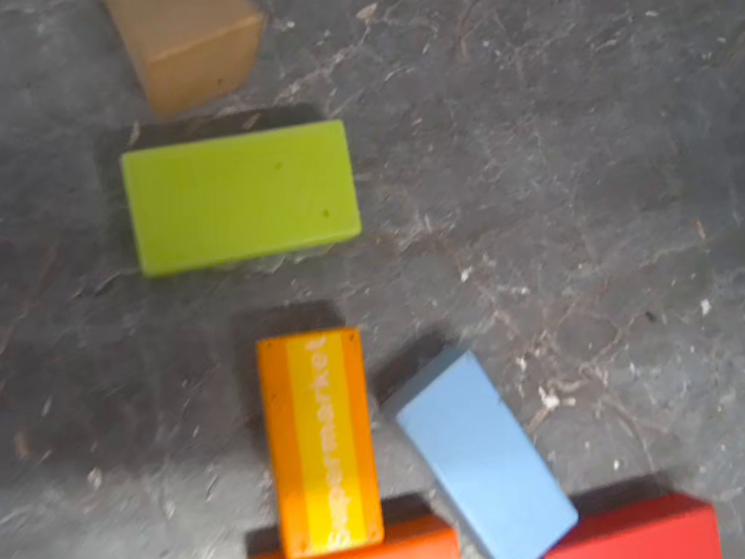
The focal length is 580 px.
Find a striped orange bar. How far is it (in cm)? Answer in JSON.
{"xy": [321, 445], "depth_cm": 15.8}
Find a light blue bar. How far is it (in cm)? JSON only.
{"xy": [482, 458], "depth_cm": 16.7}
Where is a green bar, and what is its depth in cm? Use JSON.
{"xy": [239, 195], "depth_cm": 15.2}
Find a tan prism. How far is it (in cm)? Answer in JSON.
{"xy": [181, 24], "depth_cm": 12.8}
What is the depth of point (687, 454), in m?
0.196
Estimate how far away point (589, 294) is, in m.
0.188
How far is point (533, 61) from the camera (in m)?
0.182
